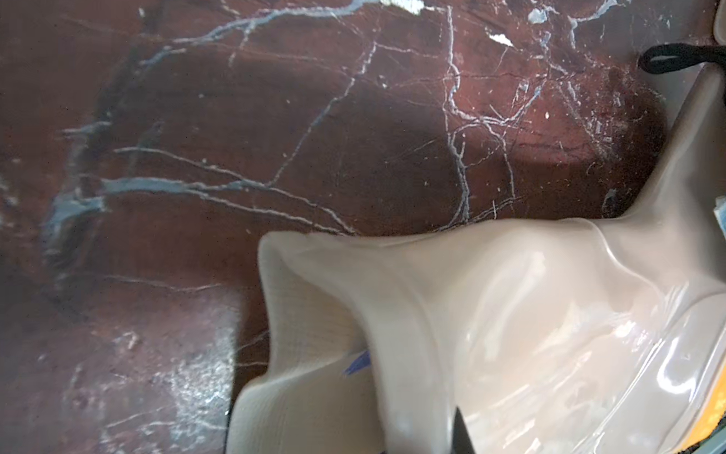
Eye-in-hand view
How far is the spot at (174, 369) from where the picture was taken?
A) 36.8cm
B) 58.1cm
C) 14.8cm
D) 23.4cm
C
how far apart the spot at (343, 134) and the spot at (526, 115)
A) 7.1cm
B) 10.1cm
B
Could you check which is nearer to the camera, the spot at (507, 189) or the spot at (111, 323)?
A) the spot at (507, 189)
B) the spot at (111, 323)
B
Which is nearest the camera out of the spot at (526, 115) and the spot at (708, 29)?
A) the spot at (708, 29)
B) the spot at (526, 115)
B
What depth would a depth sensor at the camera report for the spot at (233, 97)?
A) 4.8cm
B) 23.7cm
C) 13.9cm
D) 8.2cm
C
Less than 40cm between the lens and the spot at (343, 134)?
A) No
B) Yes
B
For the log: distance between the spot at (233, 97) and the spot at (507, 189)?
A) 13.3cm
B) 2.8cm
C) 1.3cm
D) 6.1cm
A
